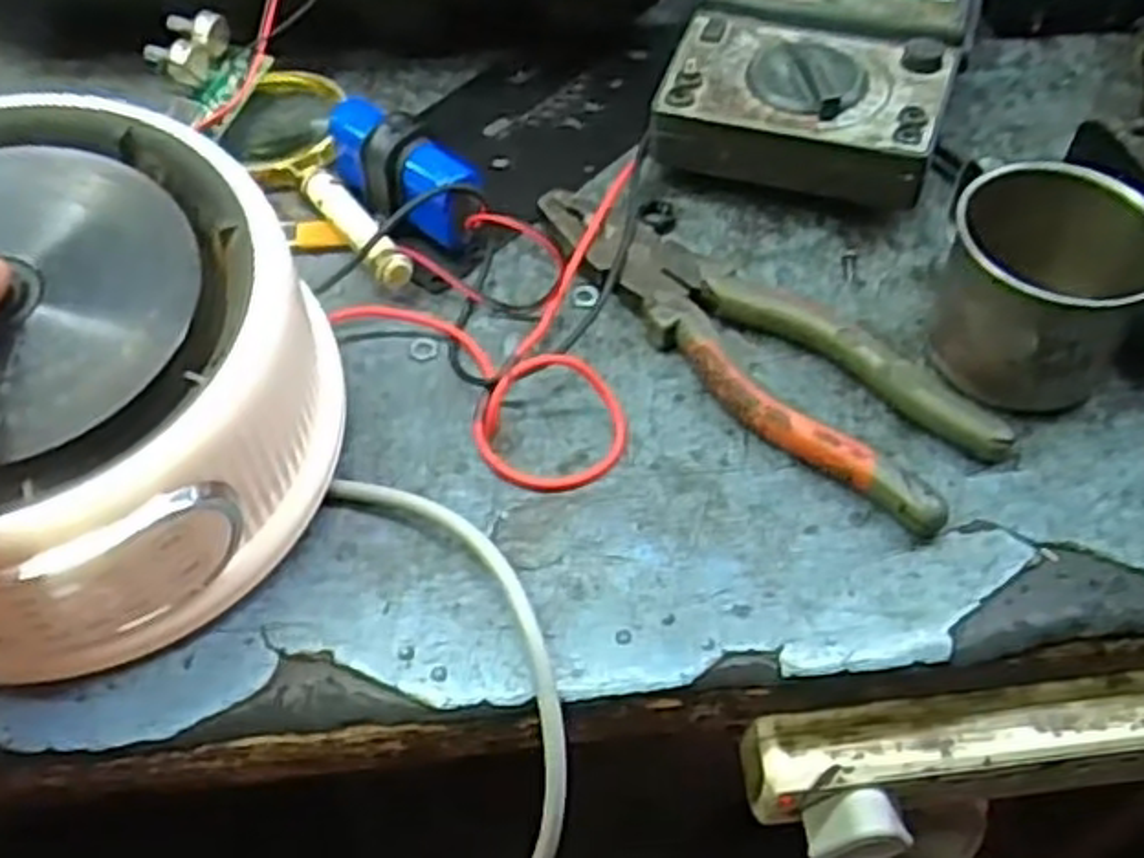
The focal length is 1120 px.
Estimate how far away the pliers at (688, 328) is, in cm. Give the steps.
Edges: (553, 190), (991, 463)
True span across the view ≈ 18.5 cm
Apparent span = √((991 - 553)² + (463 - 190)²) = 516 px
Depth = focal length · true span / apparent span = 1120 · 18.5 / 516 = 40.2 cm
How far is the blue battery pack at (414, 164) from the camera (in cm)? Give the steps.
Edges: (327, 128), (463, 214)
True span across the view ≈ 6.2 cm
Apparent span = √((463 - 327)² + (214 - 128)²) = 161 px
Depth = focal length · true span / apparent span = 1120 · 6.2 / 161 = 43.1 cm
